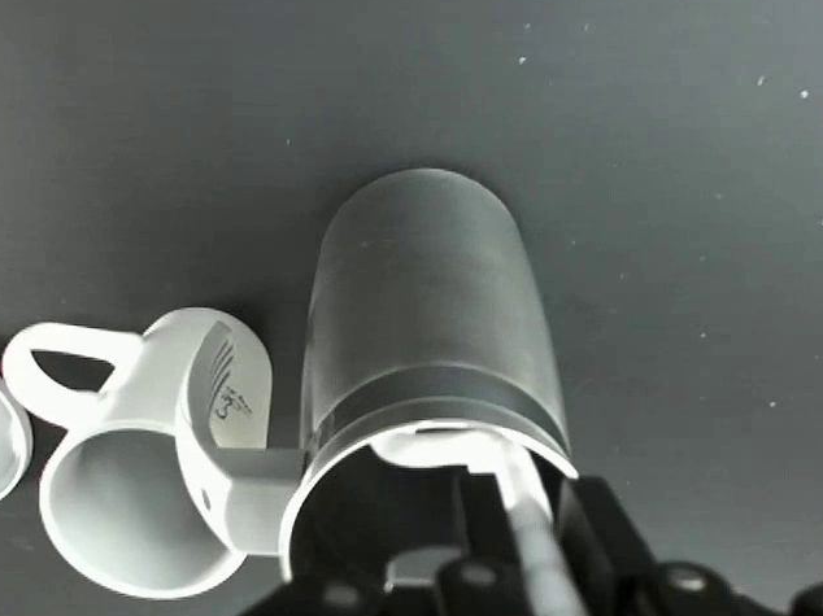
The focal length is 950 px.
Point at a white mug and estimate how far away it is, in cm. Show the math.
Position in the image: (130, 506)
Edge pixels: (41, 479), (269, 418)
Apparent size = sqrt((269 - 41)^2 + (479 - 418)^2) = 236 px
True size ≈ 9.7 cm
Distance = focal length * true size / apparent size = 950 * 9.7 / 236 = 39.0 cm
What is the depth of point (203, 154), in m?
0.43
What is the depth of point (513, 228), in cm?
41.4
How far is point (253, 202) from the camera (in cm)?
43.7
